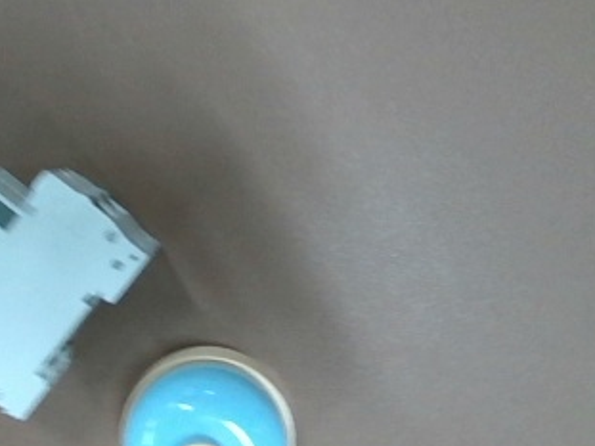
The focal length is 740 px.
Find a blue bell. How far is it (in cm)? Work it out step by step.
Location: (207, 439)
Opposite edges: (121, 441), (293, 441)
Span in pixels = 293 - 121 = 172 px
Physical span ~ 6.0 cm
Depth = focal length * physical span / span in pixels = 740 * 6.0 / 172 = 25.8 cm
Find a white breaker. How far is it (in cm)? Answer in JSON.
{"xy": [20, 286], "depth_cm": 24.5}
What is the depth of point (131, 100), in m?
0.268
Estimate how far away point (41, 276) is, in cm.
24.4
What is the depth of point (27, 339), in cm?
24.7
